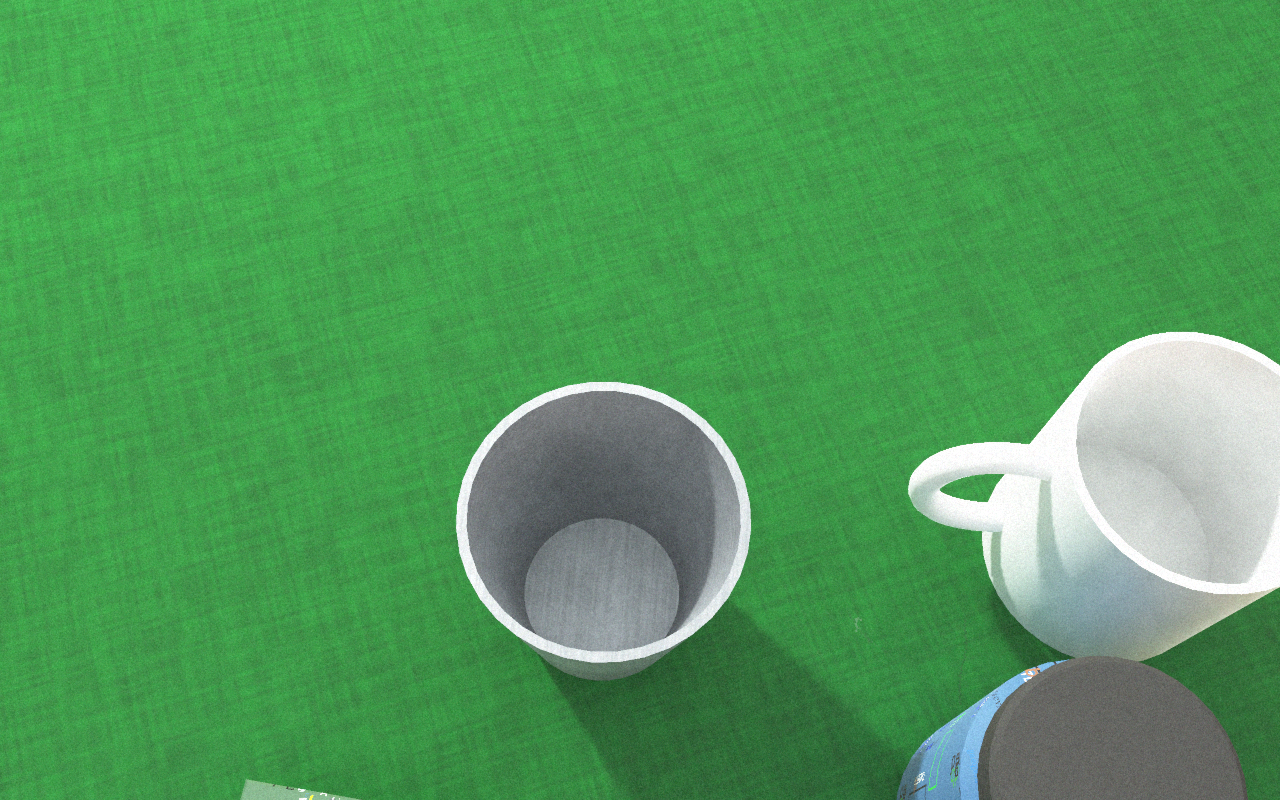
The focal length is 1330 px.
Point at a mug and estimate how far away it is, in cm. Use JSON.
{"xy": [1152, 482], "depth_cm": 48.4}
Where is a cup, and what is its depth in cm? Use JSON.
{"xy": [603, 526], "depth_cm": 47.0}
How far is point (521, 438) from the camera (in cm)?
40.5
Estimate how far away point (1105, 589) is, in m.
0.40
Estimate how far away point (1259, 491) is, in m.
0.44
